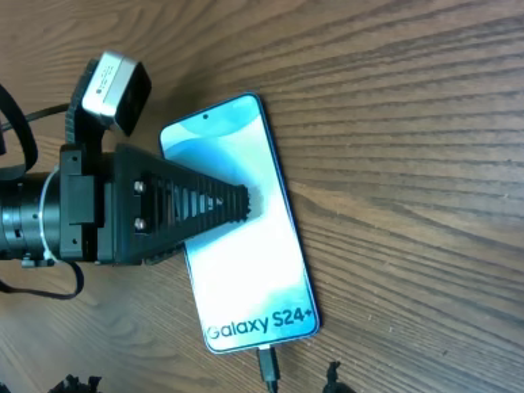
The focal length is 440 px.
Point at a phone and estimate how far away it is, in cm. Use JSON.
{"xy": [245, 258], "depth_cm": 29.0}
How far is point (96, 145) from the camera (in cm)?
27.4
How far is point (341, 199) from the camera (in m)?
0.25
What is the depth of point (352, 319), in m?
0.26
